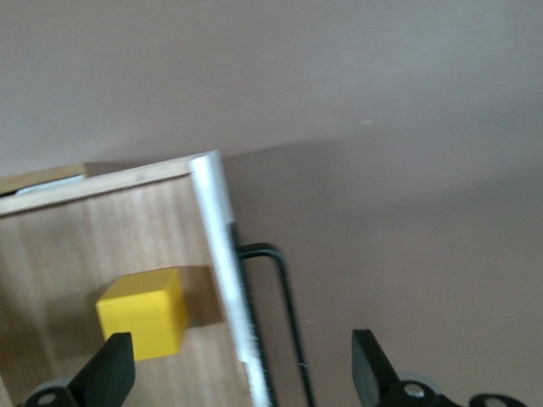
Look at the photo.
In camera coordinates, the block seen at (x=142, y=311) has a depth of 25.9 centimeters.
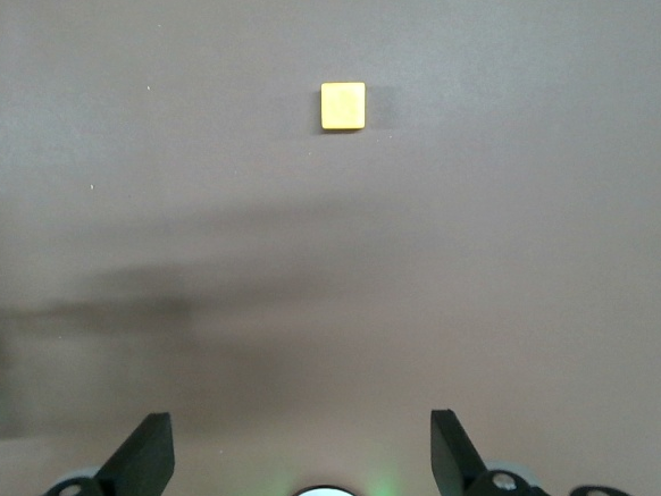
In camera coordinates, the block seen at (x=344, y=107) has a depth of 51.2 centimeters.
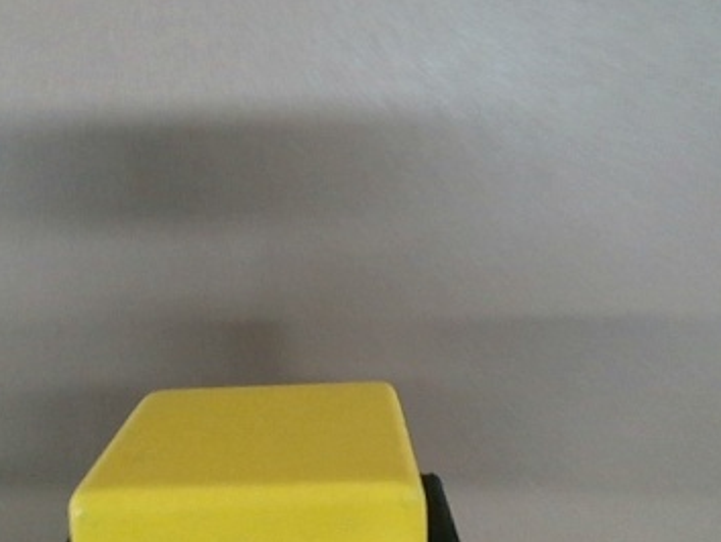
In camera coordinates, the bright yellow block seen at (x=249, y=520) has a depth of 11.2 centimeters.
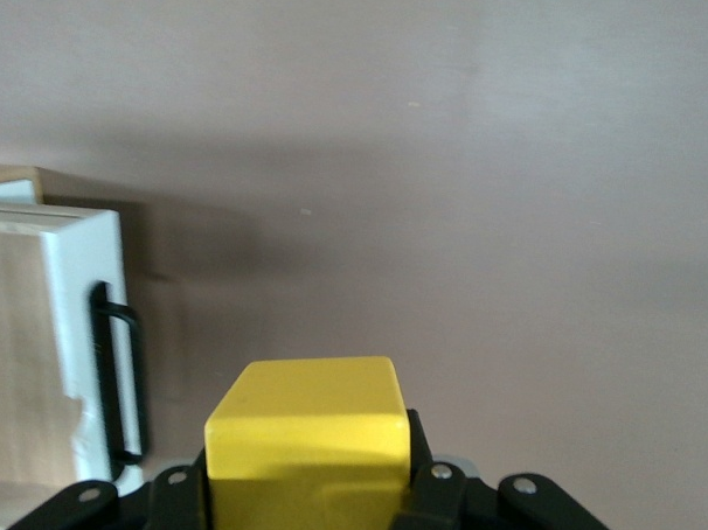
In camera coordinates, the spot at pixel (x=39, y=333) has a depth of 42.5 centimeters.
